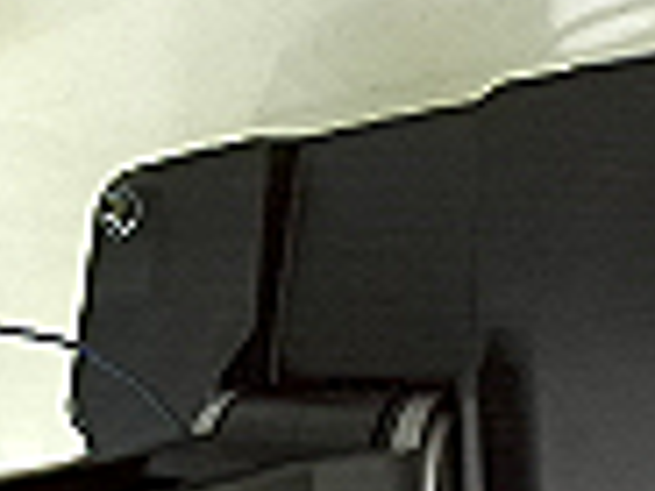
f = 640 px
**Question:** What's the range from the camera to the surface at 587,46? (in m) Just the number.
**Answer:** 0.752

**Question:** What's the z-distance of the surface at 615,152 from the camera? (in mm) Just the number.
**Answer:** 445

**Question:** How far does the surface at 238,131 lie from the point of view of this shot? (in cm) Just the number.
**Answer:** 95.1

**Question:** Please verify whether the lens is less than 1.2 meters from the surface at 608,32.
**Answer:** yes

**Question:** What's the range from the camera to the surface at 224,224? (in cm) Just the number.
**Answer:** 60.1

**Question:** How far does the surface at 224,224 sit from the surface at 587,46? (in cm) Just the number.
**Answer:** 47.0

